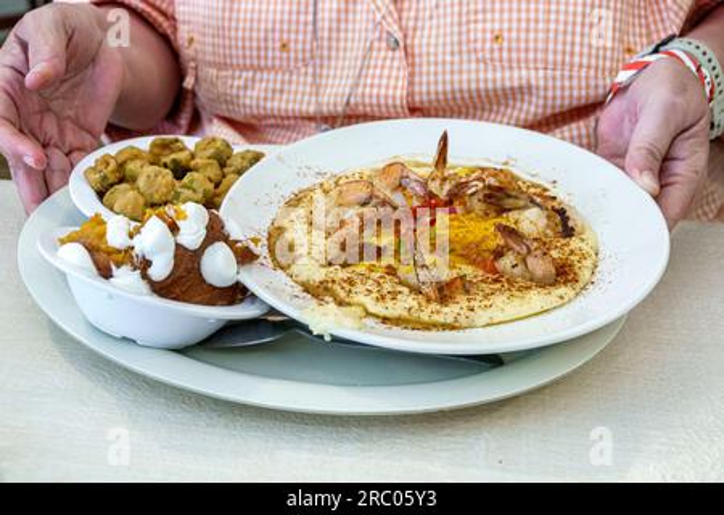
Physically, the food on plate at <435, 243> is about 20.1 centimeters in length.
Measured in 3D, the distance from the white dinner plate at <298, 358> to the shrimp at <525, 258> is 15.1 centimeters.
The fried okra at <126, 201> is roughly 2.6 centimeters across.
